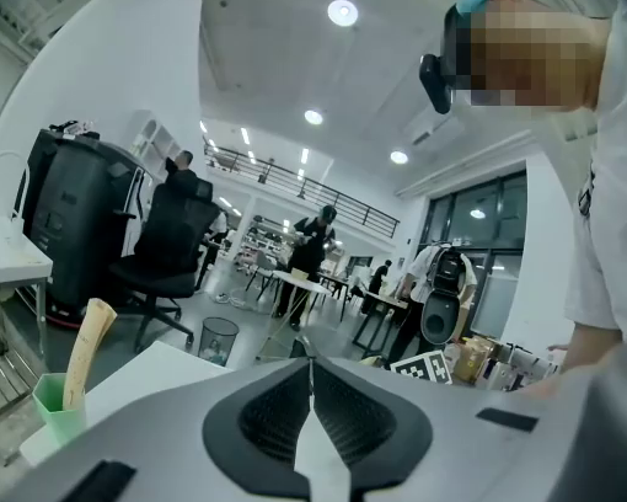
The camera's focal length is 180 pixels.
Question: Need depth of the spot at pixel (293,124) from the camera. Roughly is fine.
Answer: 6.0 meters

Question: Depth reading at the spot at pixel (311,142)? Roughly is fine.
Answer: 6.5 meters

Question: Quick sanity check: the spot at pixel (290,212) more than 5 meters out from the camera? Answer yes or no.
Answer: Yes

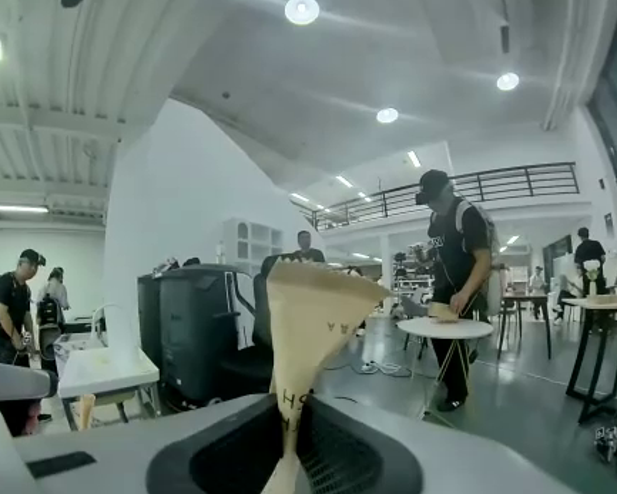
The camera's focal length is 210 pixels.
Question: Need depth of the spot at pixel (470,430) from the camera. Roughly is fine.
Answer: 0.8 meters

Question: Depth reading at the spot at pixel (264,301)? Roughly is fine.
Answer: 1.6 meters

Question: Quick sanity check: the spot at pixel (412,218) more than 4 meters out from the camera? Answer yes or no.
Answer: Yes

